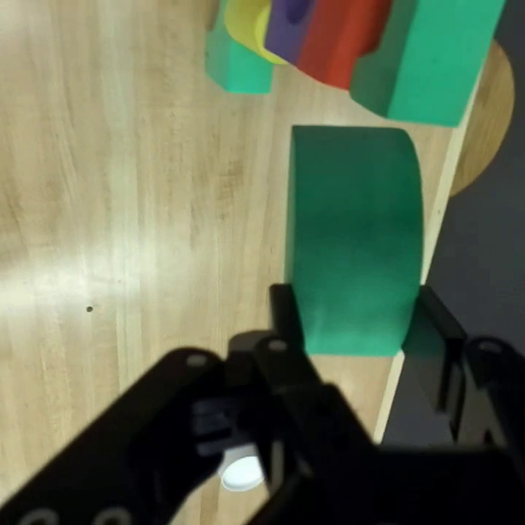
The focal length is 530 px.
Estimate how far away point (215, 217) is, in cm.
57.2
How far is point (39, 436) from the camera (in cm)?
63.9
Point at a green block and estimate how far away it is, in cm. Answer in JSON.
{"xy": [355, 238], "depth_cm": 16.1}
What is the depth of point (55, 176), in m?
0.497
